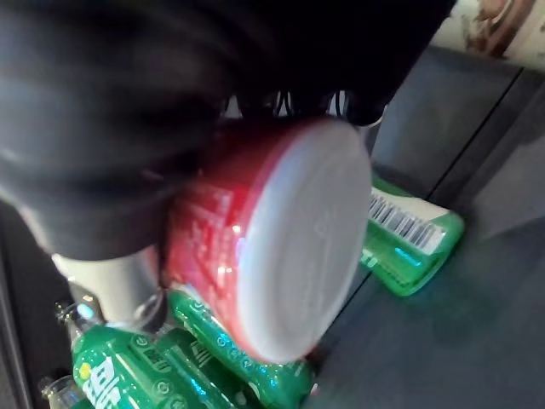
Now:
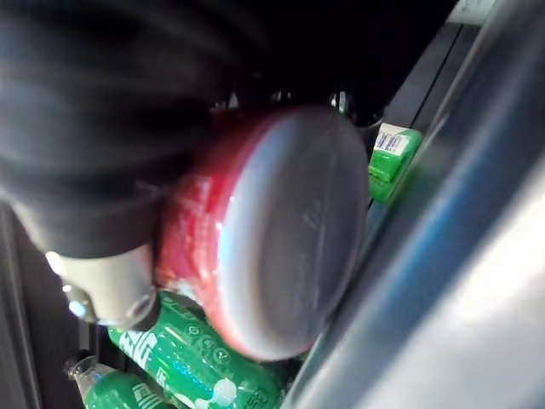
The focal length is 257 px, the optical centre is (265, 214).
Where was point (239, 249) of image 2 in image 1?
moved
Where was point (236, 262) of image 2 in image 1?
moved
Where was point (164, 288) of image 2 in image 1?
on the gripper
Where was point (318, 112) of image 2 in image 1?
on the gripper
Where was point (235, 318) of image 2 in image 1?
moved
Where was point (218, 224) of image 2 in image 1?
moved
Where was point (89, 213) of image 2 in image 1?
on the gripper
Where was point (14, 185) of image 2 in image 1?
on the gripper
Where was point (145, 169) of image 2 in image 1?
on the gripper
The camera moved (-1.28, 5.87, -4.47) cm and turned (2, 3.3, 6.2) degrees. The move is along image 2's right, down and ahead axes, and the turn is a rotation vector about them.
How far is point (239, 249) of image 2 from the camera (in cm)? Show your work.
Match in image 1: it moved, so can't triangulate
Estimated depth ≈ 5.9 cm
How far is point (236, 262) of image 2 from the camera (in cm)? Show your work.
Match in image 1: it moved, so can't triangulate
Estimated depth ≈ 6.0 cm
